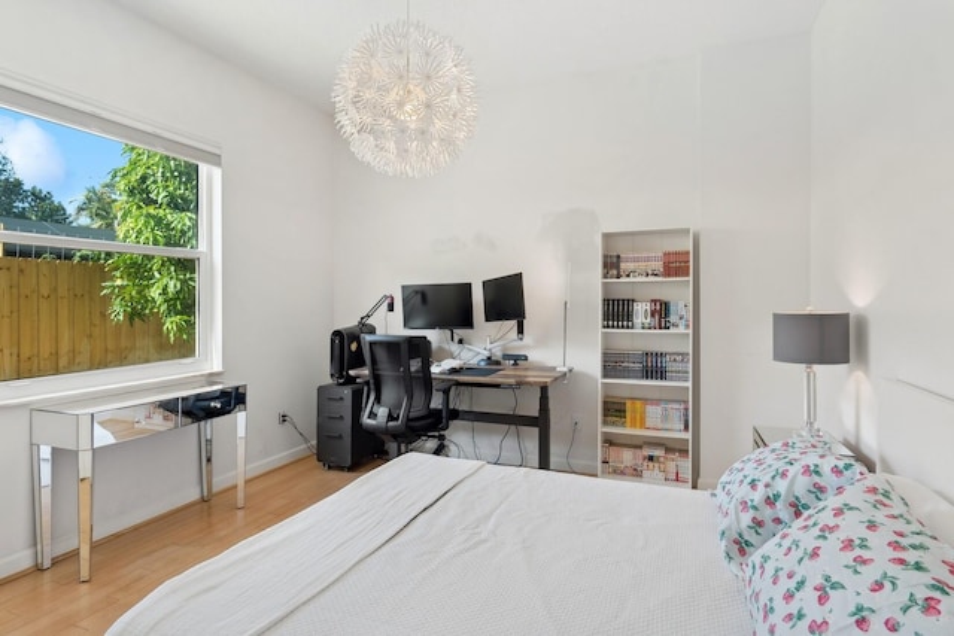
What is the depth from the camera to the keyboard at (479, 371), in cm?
367.0
